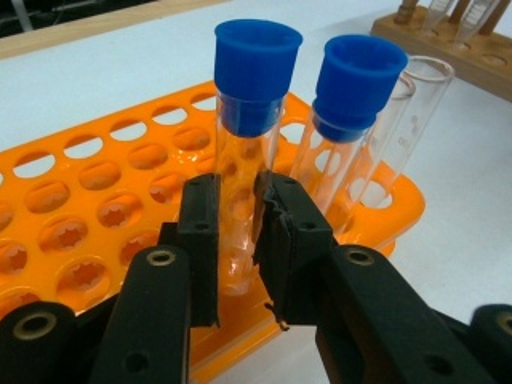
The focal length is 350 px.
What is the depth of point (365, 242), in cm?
12.6
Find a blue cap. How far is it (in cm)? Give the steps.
Location: (365, 60)
Edge pixels: (320, 70), (384, 103)
Apparent size = √((384 - 320)² + (103 - 70)²) = 72 px
Actual size ≈ 1.2 cm
Distance = focal length × actual size / apparent size = 350 × 1.2 / 72 = 5.8 cm
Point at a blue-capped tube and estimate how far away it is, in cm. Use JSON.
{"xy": [256, 44], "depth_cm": 5.9}
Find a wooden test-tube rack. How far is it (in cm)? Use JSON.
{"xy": [496, 63], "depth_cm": 27.5}
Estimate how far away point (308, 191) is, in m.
0.09
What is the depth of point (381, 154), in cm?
12.2
